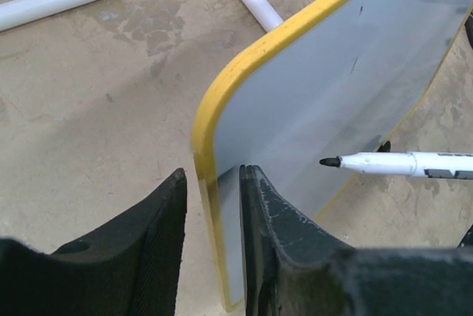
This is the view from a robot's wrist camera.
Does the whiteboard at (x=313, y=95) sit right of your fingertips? yes
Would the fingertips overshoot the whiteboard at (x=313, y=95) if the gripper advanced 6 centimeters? yes
